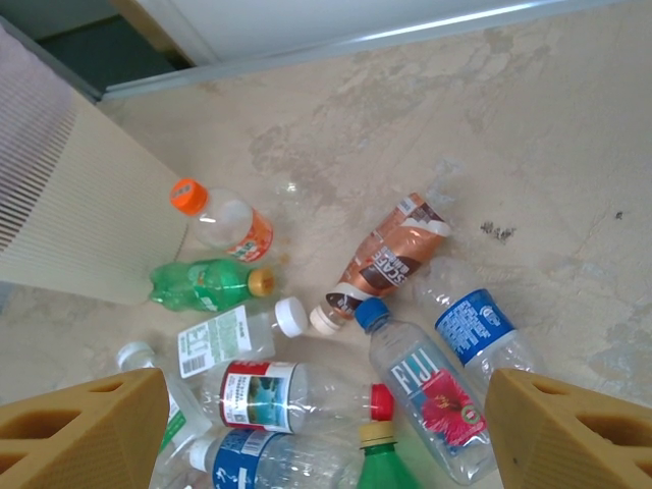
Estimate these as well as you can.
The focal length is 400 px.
If each had a box made to fit it snugly and you swapped their boxes, which would rattle around loosely, the green bottle at (211,285) or the orange cap at (188,196)? the orange cap
The left gripper takes the orange cap at (188,196) and the right gripper takes the green bottle at (211,285), both held across their width. Which gripper is opened further, right arm or left arm? right arm
If this photo were cropped to just its right half, would most of the green bottle at (211,285) survive the crop? no
